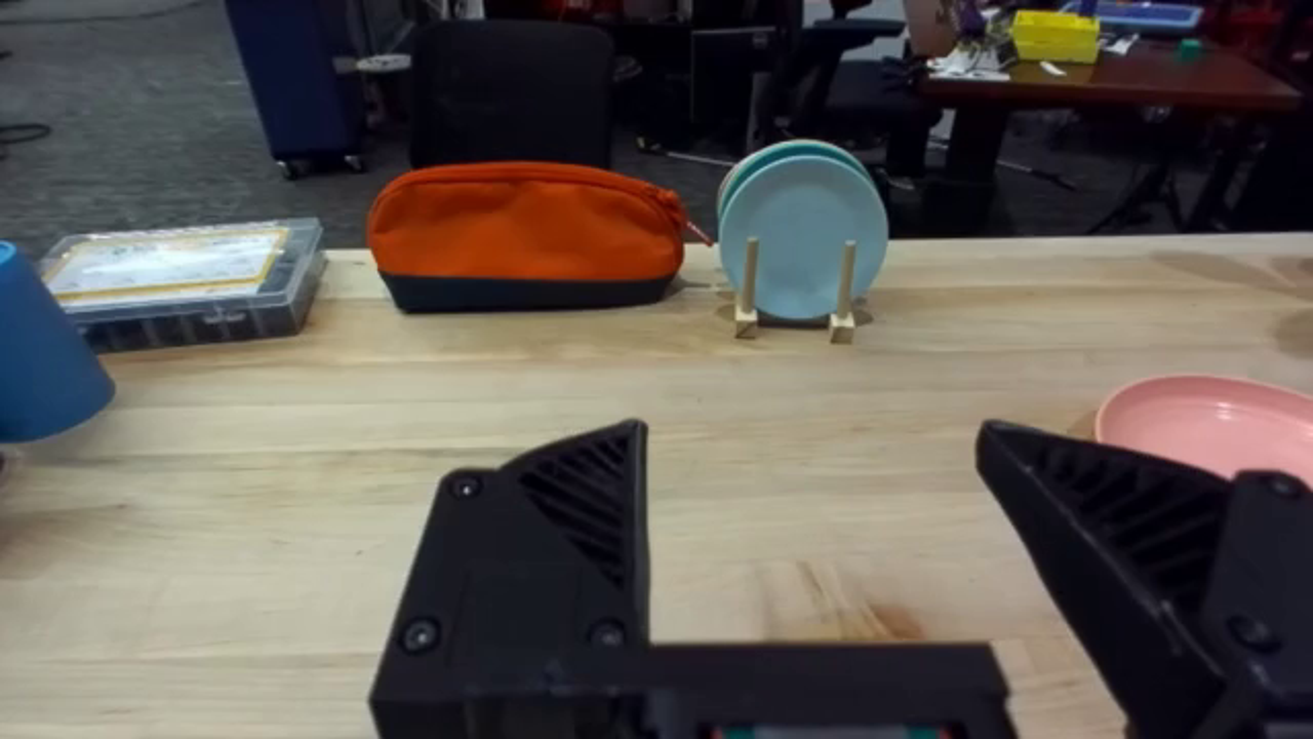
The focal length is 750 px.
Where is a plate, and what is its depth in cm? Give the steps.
Pixel: (809, 206)
Edges: (727, 274), (879, 198)
Size in pixels = √((879 − 727)² + (274 − 198)²) = 170 px
Physical size ≈ 11.4 cm
Distance from the camera = focal length × physical size ÷ size in pixels = 750 × 11.4 ÷ 170 = 50.3 cm
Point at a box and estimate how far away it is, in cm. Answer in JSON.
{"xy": [212, 284], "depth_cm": 54.6}
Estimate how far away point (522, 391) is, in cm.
49.6
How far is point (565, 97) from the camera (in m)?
1.416
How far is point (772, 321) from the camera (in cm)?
56.0
